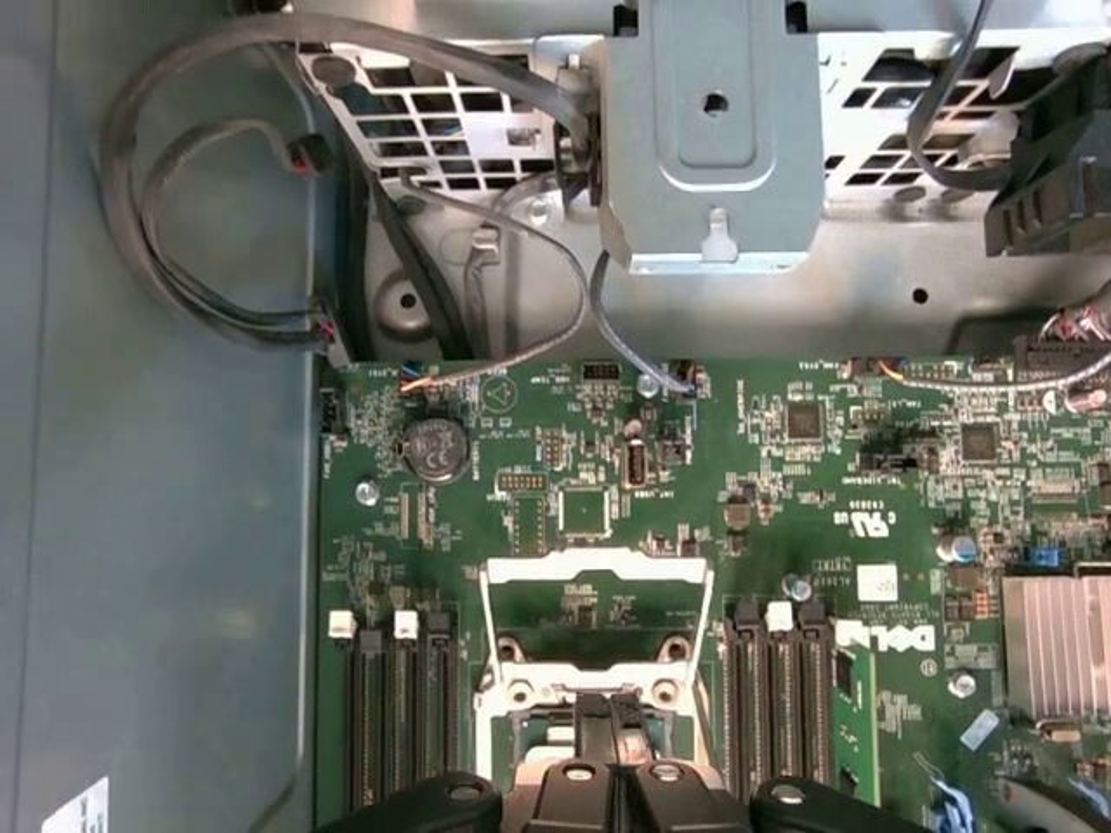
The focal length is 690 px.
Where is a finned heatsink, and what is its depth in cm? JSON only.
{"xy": [1058, 644], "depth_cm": 21.2}
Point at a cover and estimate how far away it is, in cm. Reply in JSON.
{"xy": [596, 561], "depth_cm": 22.7}
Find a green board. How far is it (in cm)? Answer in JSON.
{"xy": [801, 467], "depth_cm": 22.9}
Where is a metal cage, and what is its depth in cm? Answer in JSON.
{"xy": [709, 141], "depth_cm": 15.2}
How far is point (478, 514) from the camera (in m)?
0.230
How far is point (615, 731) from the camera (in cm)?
13.4
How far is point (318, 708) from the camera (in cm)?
22.5
